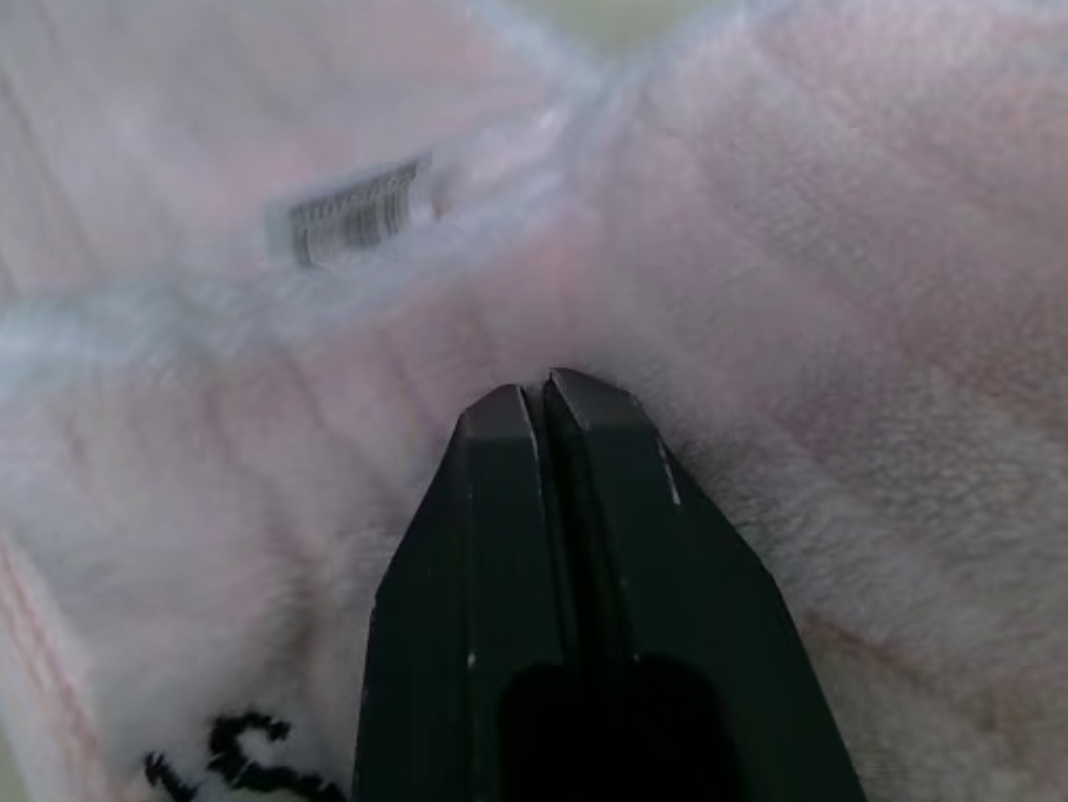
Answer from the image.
The small barcode label — how long is it (meters)? Just the number.
0.02

The small barcode label is how far from the camera (meters)? Just the number.
0.11

